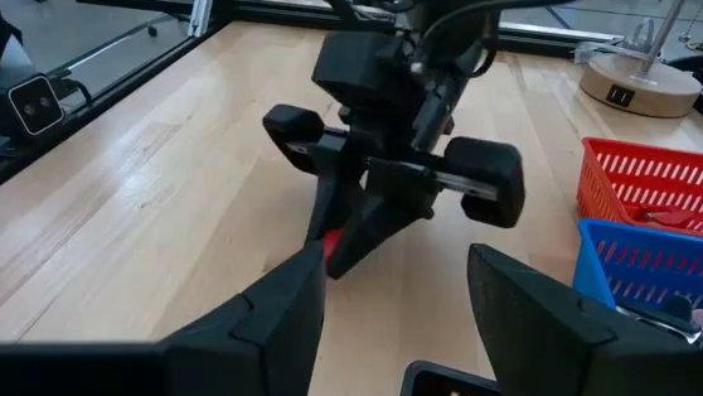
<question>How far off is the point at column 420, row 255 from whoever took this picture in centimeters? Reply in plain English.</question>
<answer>Maybe 29.6 centimetres.</answer>
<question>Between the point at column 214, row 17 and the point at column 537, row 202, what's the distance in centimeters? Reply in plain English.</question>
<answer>Straight line: 61.1 centimetres.</answer>
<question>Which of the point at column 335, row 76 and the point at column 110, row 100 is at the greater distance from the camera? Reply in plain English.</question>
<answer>That would be the point at column 110, row 100.</answer>
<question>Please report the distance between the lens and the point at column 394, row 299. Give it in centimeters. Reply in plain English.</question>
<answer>26.3 centimetres or so.</answer>
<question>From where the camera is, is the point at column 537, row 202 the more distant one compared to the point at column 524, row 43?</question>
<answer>No.</answer>
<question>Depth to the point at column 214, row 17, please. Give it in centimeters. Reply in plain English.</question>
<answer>69.5 centimetres or so.</answer>
